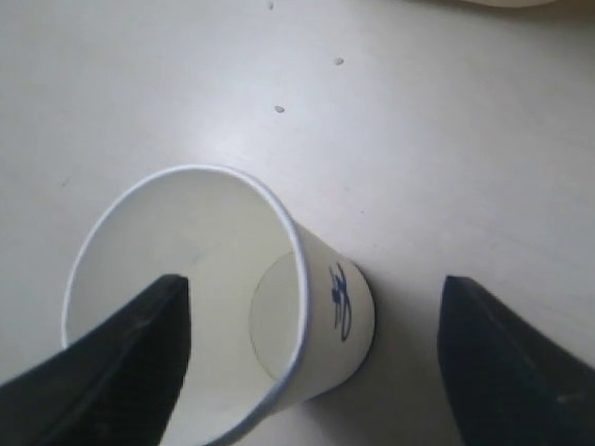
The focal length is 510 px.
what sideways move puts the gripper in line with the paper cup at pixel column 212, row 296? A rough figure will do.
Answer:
Left by 4 cm
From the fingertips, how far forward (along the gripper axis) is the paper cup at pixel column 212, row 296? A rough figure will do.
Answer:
6 cm
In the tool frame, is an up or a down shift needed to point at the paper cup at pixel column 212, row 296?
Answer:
Down
